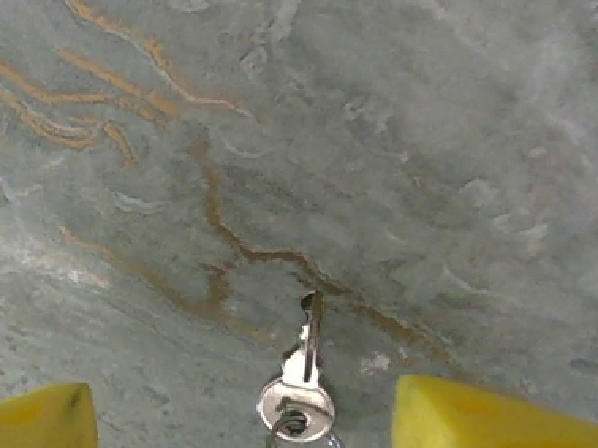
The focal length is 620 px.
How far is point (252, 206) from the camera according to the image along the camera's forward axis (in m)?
0.106

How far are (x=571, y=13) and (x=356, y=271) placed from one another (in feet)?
0.173

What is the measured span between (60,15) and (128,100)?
1.8cm

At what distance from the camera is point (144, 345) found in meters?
0.116

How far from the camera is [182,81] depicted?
10.0cm

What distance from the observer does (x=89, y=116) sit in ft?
0.334

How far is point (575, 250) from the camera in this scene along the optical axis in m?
0.107

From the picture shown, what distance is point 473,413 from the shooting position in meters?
0.081

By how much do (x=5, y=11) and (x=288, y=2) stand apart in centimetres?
4.7

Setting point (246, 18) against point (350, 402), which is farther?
point (350, 402)

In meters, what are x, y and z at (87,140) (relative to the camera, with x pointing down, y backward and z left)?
(-0.014, -0.103, 0.037)

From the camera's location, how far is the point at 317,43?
0.097 m

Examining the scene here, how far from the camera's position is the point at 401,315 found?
11.2 centimetres

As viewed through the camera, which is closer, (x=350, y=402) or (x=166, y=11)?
(x=166, y=11)

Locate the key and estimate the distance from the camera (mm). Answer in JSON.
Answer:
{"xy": [302, 377], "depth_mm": 116}

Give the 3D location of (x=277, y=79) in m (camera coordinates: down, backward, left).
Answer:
(-0.023, -0.099, 0.004)

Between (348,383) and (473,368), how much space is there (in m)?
0.022
